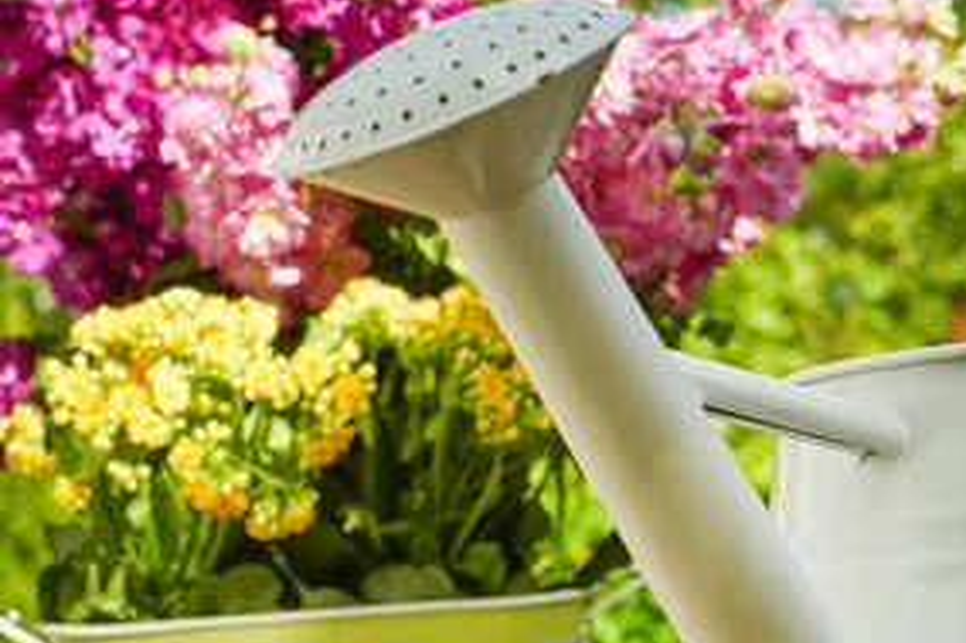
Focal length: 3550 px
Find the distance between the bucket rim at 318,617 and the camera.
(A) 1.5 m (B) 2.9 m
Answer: A
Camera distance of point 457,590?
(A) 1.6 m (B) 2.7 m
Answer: A
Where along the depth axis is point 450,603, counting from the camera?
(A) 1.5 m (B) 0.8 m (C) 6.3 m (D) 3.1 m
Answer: A
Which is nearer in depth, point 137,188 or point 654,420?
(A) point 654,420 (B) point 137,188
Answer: A
